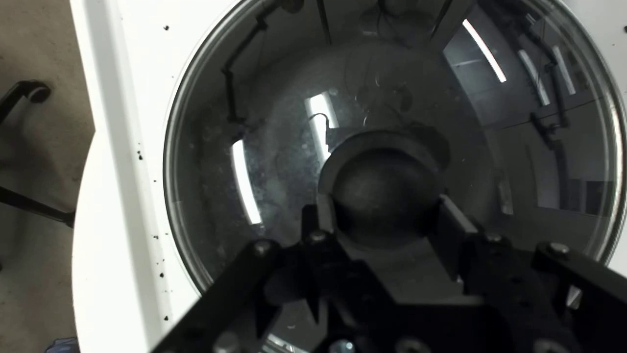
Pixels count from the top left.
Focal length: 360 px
> Can you tell me whether pixel (43, 99) or pixel (375, 207) is closer to the camera?
pixel (375, 207)
> From this vantage point, how far off is pixel (59, 153)? No need to be exact.
1211 millimeters
> Which has more distance from the camera: pixel (342, 318) or pixel (118, 43)?
pixel (118, 43)
> Does the camera see pixel (336, 175) from a shorter distance than pixel (152, 277)? Yes or no?
yes
> I'd like to know the distance between pixel (118, 43) and pixel (59, 153). No need to be exact.
1097 millimeters
> Pixel (342, 318) is how far from pixel (336, 175)? No need to be exact.
86 millimeters
